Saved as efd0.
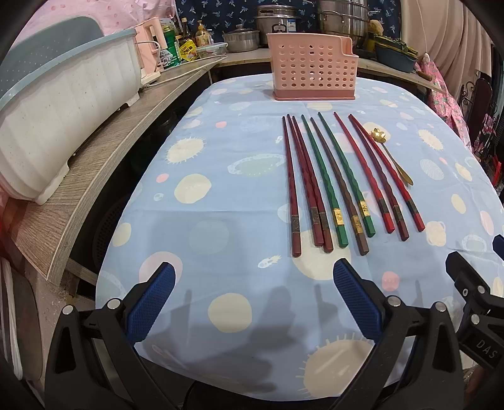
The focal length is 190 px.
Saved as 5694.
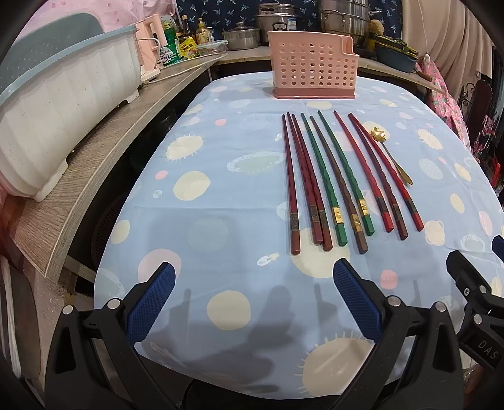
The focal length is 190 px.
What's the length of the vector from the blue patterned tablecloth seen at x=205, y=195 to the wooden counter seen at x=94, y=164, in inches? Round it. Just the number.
6
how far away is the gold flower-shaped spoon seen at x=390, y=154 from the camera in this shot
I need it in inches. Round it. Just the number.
9
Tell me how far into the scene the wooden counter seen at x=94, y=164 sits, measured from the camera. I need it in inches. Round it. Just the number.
7
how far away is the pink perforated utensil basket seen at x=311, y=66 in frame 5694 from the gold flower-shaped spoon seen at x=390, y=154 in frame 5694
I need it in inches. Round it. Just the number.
9
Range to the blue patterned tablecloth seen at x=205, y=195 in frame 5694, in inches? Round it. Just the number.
8
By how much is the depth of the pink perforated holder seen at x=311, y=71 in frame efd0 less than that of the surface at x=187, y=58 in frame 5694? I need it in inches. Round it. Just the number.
18
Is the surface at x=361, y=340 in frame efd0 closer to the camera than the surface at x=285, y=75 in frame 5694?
yep
